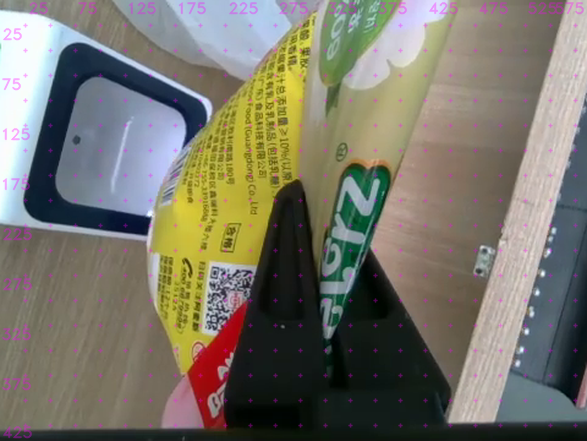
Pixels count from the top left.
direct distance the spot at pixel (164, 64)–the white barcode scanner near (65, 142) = 13 centimeters.
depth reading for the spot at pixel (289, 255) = 9 centimeters.
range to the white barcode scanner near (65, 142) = 18 centimeters.
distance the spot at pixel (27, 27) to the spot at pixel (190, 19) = 9 centimeters.
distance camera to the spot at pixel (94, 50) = 18 centimeters.
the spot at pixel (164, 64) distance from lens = 28 centimeters.
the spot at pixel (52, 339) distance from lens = 26 centimeters.
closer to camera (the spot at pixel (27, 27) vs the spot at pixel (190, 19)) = The spot at pixel (27, 27).
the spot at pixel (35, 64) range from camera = 16 centimeters.
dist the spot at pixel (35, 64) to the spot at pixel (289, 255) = 15 centimeters.
